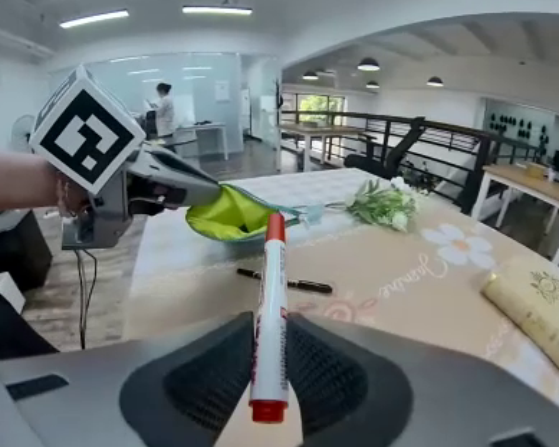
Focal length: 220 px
Compared with the spot at (313, 51), the spot at (268, 101) is farther from the lens by 57.8 in.
Compared with the spot at (85, 160), the spot at (180, 296) is farther from the lens by 6.4 in.
Compared with the spot at (265, 342), the spot at (98, 232) is farther from the lens by 2.5 in.
In camera coordinates, the spot at (200, 43) has a depth of 141.3 in.
